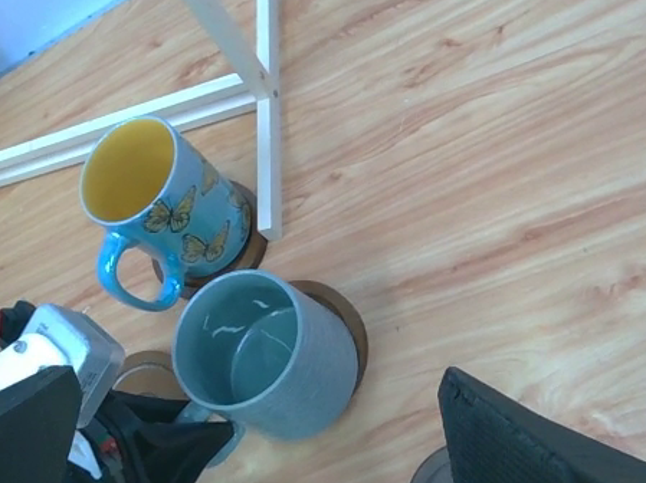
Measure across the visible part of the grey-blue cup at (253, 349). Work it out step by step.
Physical size ~ 12.5 cm
Opposite edges: (182, 313), (350, 398)
Size in the image = sqrt((350 - 182)**2 + (398 - 313)**2) = 188 px
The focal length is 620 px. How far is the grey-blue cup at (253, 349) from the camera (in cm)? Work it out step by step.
Depth = focal length * physical size / size in the image = 620 * 12.5 / 188 = 41.2 cm
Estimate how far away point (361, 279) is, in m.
0.467
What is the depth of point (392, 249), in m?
0.464
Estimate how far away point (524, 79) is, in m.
0.461
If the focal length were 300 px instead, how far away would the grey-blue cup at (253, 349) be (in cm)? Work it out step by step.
Depth = focal length * physical size / size in the image = 300 * 12.5 / 188 = 19.9 cm
